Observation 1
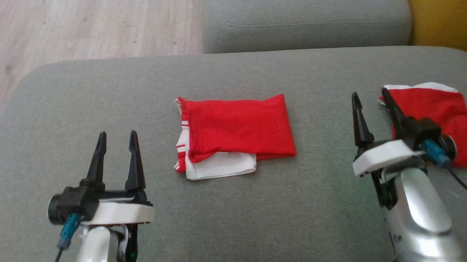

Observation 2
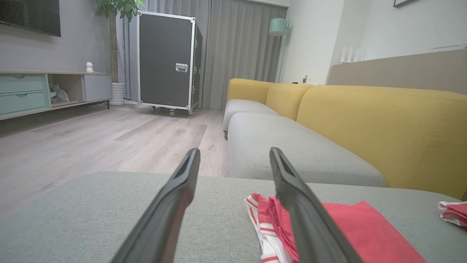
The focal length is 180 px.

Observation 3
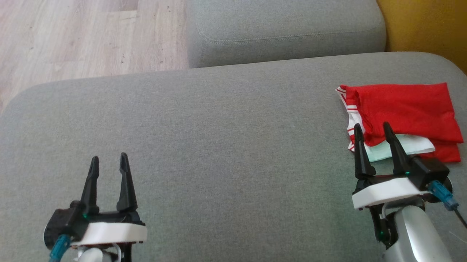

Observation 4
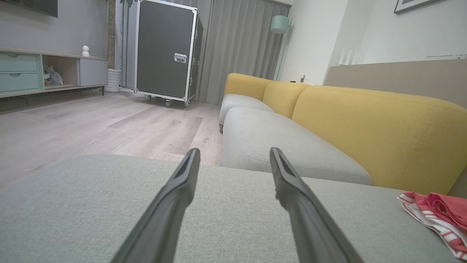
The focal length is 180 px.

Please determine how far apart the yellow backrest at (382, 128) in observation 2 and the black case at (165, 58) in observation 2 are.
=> about 2.396 m
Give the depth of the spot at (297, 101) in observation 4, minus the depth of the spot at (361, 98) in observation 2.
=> 0.723 m
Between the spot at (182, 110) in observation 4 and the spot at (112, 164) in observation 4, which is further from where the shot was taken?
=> the spot at (182, 110) in observation 4
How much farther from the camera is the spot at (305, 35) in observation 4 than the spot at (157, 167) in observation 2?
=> 1.264 m
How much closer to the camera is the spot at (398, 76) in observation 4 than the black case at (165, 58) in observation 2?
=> 1.276 m
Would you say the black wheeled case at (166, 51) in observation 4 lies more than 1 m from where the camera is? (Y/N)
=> Y
